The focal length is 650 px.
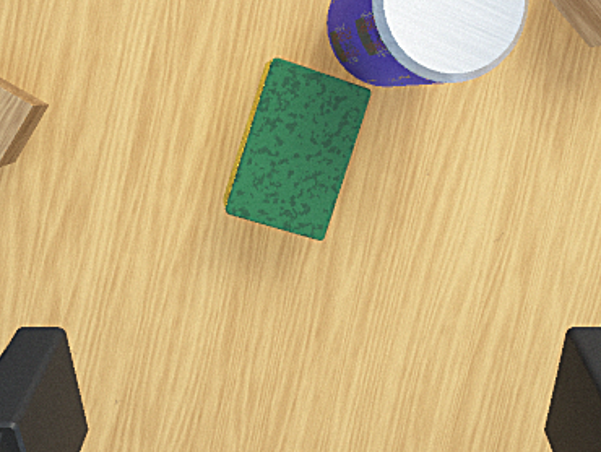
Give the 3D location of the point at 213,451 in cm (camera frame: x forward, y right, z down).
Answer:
(42.1, -5.4, 13.9)

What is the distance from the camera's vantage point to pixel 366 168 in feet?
1.316

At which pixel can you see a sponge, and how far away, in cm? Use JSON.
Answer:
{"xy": [296, 148], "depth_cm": 35.2}

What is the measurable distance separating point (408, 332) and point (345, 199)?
0.098 meters

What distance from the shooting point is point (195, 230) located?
0.392 meters

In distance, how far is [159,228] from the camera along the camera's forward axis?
389 millimetres

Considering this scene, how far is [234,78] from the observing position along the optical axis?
0.378 metres

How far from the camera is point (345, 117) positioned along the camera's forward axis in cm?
35.3

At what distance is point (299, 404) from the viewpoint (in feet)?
1.391

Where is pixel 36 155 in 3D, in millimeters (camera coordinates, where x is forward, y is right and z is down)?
(370, -150, -41)

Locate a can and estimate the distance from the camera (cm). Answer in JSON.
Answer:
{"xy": [431, 5], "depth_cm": 27.8}

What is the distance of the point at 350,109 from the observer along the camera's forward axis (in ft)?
1.157

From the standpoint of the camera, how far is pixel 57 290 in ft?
1.267
